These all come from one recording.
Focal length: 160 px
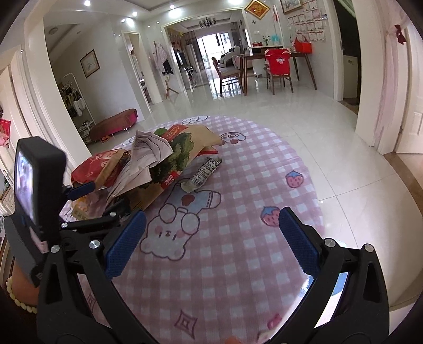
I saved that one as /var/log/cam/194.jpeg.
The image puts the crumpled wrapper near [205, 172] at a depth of 0.22 meters.
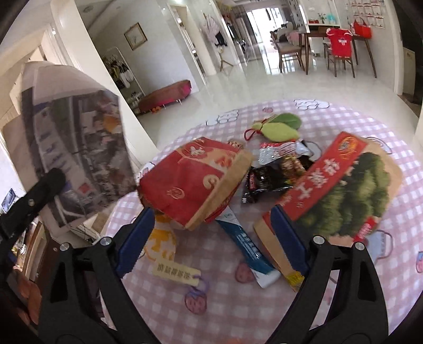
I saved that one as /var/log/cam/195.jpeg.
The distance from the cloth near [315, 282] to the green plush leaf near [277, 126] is 0.20 meters.
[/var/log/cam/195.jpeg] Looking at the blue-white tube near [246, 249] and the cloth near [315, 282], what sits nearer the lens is the cloth.
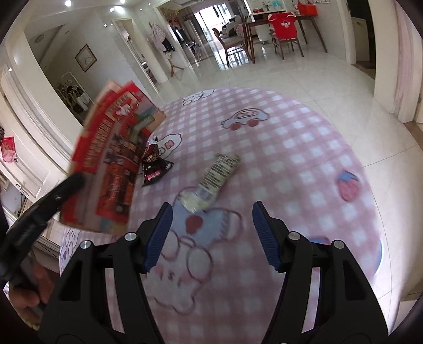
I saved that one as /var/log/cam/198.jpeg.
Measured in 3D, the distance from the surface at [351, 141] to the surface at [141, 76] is 3.24 meters.
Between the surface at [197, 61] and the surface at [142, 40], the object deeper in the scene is the surface at [197, 61].
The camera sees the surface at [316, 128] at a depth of 0.14 meters.
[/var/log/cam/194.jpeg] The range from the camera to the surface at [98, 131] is 2.68 meters.
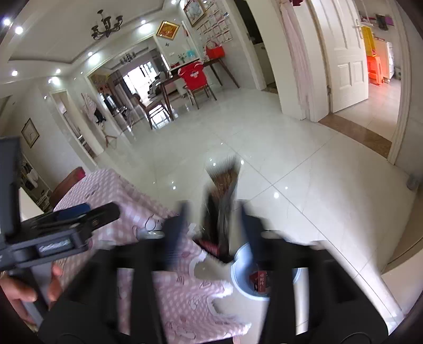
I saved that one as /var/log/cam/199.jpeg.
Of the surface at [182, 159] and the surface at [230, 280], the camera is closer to the surface at [230, 280].
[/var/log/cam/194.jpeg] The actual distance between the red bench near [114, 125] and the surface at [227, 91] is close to 2.32 meters.
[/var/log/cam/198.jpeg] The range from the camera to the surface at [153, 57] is 3.07 meters.
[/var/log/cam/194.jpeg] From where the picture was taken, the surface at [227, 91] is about 3.10 meters away.
